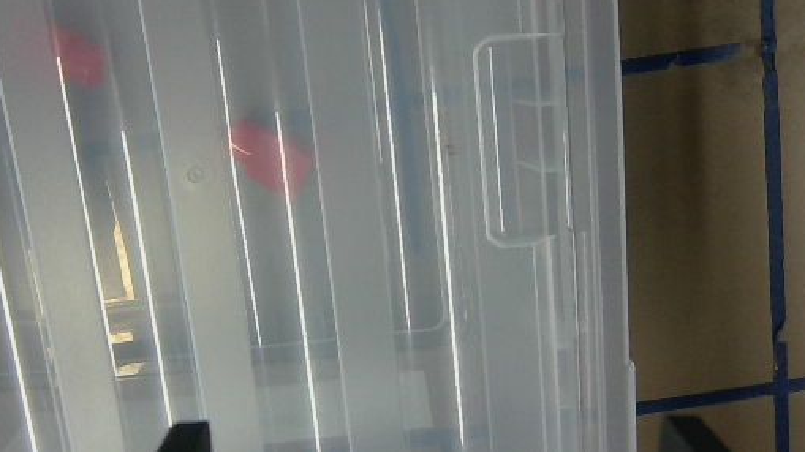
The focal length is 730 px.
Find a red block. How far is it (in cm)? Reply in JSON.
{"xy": [258, 150], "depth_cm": 39.2}
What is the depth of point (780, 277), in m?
0.497
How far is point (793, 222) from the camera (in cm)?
49.0
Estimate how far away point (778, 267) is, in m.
0.496
